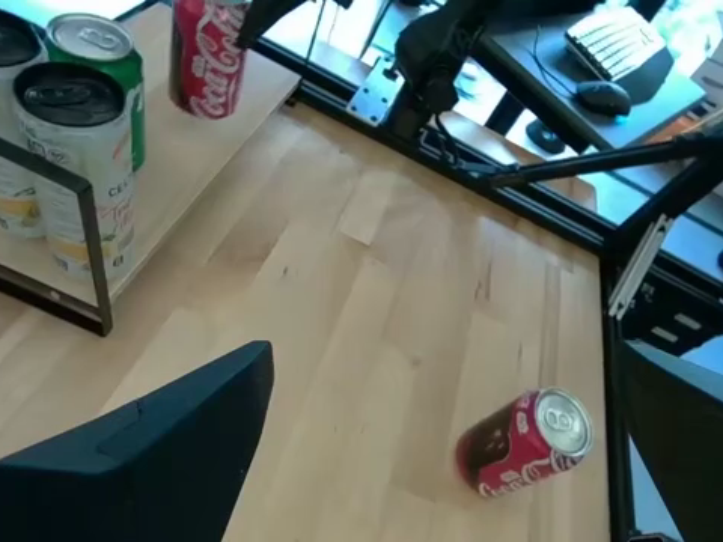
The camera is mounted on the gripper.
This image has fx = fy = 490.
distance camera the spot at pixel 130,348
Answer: approx. 16.4 inches
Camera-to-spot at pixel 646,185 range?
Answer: approx. 109.8 inches
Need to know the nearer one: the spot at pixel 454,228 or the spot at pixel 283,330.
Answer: the spot at pixel 283,330
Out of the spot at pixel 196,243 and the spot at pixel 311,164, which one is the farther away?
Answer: the spot at pixel 311,164
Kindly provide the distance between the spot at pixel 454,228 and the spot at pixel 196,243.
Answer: approx. 12.7 inches
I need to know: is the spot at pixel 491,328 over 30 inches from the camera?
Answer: nope
